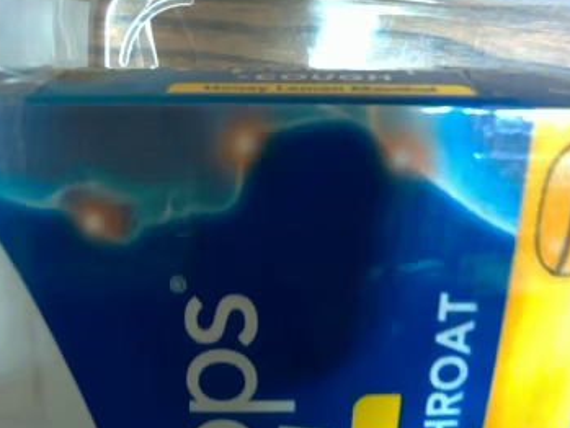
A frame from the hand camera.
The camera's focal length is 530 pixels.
- Estimate the camera's range to the surface at (172,57). In cm, please.
- ~17.3 centimetres
- Estimate the camera's range to the surface at (508,325). In cm, please.
- ~5.6 centimetres
- Estimate the camera's range to the surface at (265,379). In cm, please.
- ~5.6 centimetres
- Estimate the camera's range to the surface at (414,28). In cm, please.
- ~17.3 centimetres
